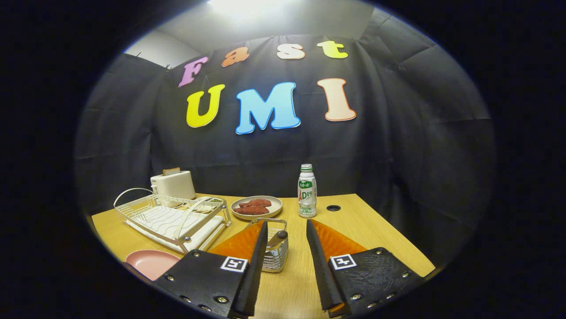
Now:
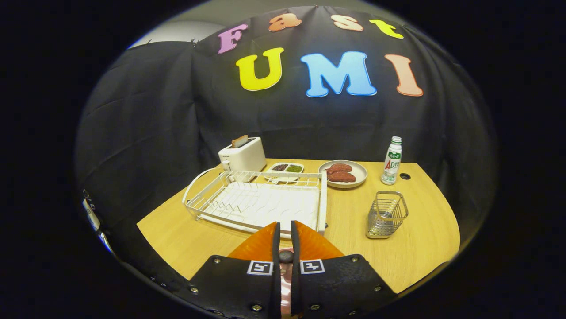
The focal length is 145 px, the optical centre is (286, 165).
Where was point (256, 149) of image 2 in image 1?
[184, 180]
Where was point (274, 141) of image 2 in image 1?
[206, 178]
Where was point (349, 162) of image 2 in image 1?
[270, 198]
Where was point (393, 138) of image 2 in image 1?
[302, 165]
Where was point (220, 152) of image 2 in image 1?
[152, 178]
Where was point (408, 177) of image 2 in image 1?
[338, 208]
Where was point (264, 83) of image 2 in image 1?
[203, 120]
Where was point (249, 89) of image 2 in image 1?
[191, 126]
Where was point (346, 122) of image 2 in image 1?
[269, 156]
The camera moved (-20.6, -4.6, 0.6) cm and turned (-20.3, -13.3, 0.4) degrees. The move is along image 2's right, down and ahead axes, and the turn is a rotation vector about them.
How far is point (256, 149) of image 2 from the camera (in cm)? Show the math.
Same point in image 1: (184, 180)
Lens distortion: too large to triangulate
Depth ≈ 61.8 cm
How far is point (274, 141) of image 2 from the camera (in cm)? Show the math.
Same point in image 1: (206, 178)
Lens distortion: too large to triangulate
Depth ≈ 77.0 cm
